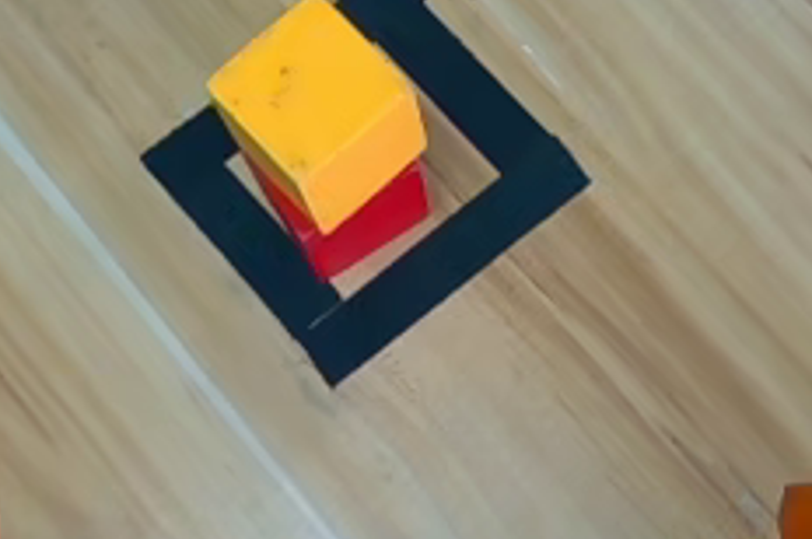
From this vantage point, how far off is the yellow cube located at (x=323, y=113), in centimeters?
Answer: Roughly 35.4 centimeters
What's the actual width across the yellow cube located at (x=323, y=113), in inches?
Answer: Roughly 1.7 inches
